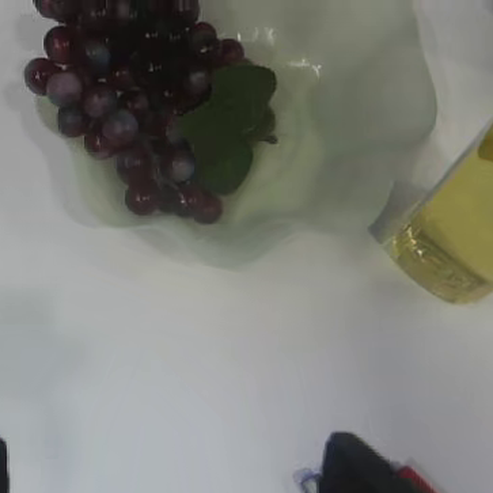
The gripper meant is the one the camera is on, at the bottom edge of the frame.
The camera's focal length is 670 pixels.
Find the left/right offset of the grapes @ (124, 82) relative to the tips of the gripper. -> 0.019 meters to the left
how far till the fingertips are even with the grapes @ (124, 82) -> 0.282 meters
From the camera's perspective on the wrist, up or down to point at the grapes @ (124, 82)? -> Up
